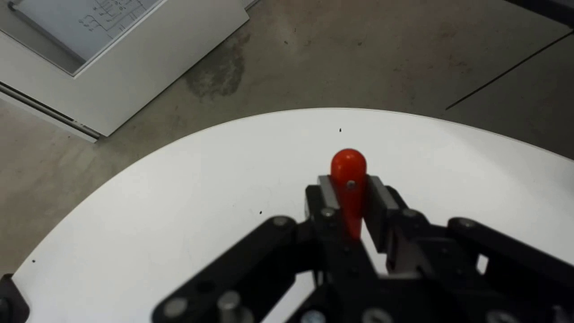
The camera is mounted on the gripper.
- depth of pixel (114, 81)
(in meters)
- 1.47 m
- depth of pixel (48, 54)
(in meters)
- 1.33 m
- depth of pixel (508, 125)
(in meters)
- 0.99 m
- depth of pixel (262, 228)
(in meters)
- 0.12 m
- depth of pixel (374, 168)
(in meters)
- 0.32 m
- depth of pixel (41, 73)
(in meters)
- 1.32 m
